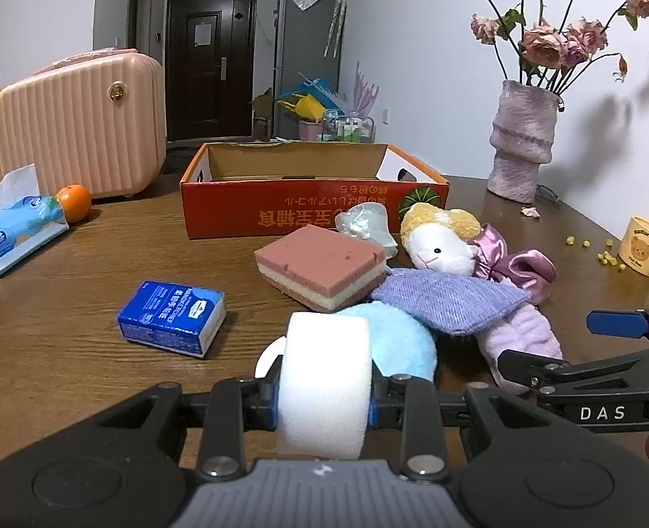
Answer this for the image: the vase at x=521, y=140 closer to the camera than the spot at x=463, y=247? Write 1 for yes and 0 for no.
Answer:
0
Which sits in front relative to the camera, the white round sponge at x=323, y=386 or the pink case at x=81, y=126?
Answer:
white round sponge
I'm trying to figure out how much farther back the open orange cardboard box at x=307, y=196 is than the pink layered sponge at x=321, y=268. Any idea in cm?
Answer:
11
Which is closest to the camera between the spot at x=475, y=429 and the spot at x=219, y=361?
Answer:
spot at x=475, y=429
